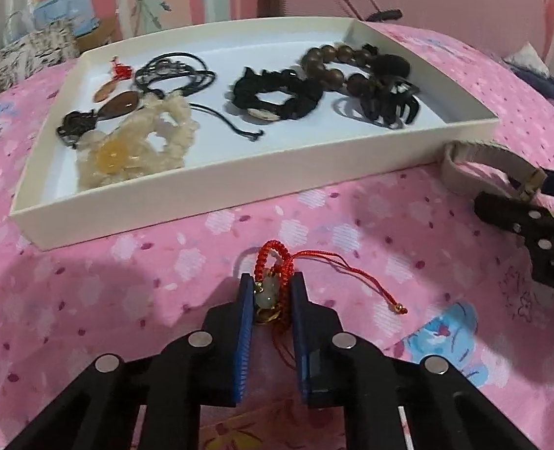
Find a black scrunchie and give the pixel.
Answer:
(275, 98)

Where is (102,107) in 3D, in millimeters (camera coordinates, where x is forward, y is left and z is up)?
(203, 142, 94)

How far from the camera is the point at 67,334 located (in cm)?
10.9

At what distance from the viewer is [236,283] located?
13.3 cm

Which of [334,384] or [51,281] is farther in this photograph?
[51,281]

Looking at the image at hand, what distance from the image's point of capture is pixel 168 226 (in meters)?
0.151

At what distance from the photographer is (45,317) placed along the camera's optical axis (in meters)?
0.111

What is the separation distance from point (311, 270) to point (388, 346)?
0.162 feet

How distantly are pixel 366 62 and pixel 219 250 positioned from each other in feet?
0.824

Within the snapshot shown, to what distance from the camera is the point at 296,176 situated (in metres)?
0.156

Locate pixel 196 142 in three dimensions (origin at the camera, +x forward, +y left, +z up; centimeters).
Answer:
(19.0, 5.3, 5.4)

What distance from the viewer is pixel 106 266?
0.436ft

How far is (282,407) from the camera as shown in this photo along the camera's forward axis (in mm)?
99

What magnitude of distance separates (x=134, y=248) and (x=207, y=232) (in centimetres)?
3.9

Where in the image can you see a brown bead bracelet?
(339,63)

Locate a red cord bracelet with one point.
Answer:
(271, 258)

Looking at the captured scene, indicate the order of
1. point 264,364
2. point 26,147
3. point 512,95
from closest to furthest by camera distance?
point 264,364
point 26,147
point 512,95

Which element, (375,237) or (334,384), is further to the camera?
(375,237)

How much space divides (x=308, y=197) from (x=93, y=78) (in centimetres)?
27.5

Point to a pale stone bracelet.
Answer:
(134, 146)

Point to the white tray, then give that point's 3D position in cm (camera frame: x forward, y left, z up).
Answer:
(222,186), at (14.4, 2.6, 1.9)

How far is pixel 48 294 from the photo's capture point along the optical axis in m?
0.119
